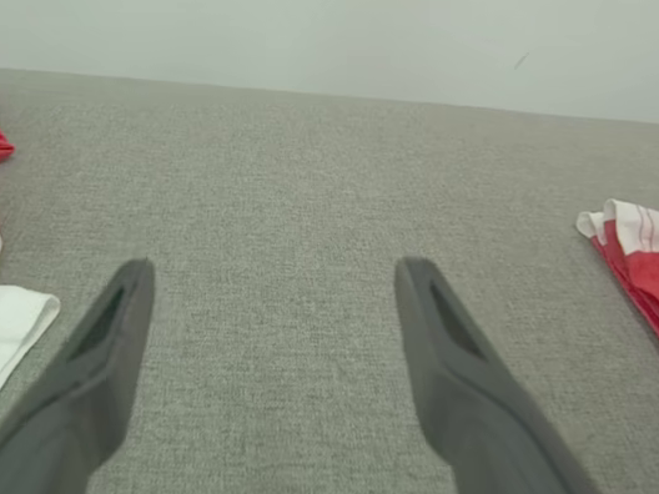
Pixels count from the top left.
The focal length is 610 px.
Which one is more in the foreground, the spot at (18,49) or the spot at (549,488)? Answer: The spot at (549,488).
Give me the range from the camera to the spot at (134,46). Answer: ~57.3 cm.
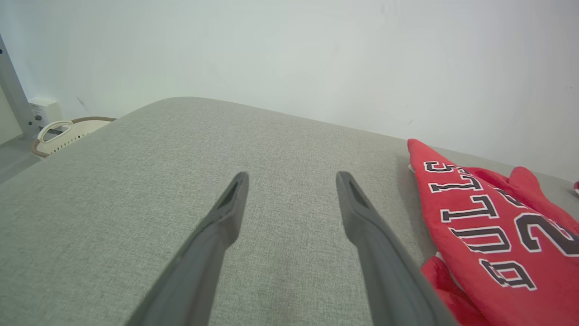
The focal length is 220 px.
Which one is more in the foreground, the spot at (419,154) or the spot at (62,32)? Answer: The spot at (419,154).
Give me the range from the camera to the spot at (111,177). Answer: ~21.8 cm.
